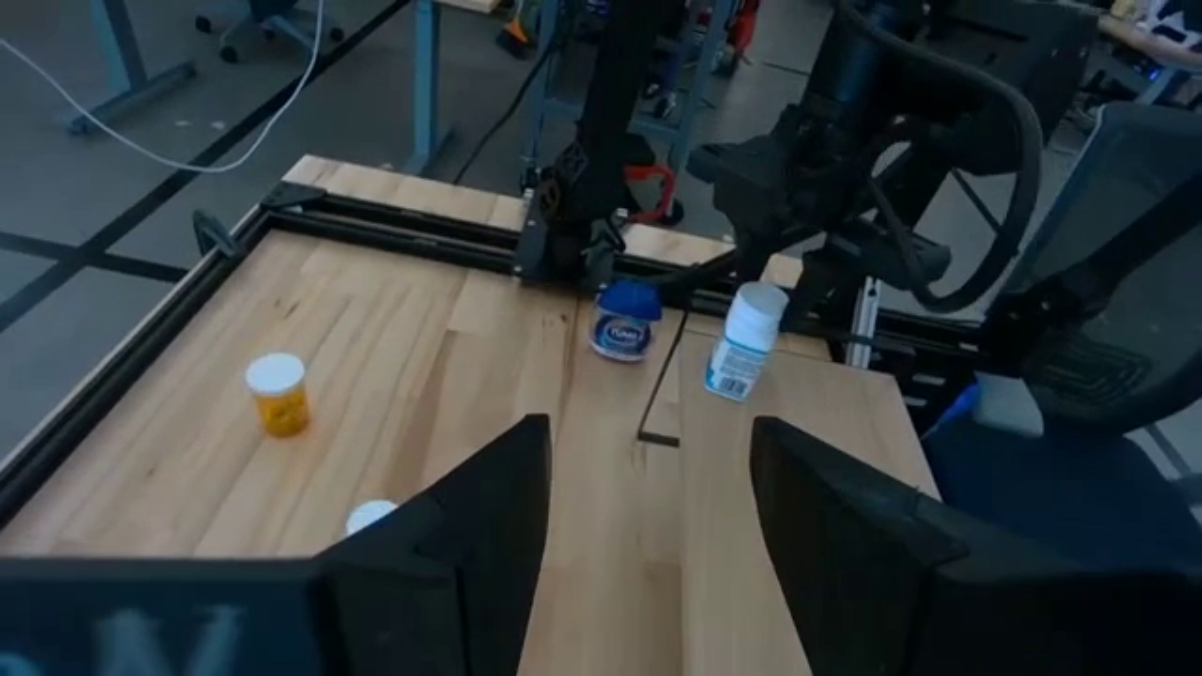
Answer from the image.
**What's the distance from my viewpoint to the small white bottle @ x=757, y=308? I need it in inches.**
17 inches.

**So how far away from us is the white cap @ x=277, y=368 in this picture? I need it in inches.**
20 inches.

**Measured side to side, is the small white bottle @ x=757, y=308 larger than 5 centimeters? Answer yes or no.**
No.

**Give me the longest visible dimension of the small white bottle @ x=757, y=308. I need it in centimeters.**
9 centimeters.

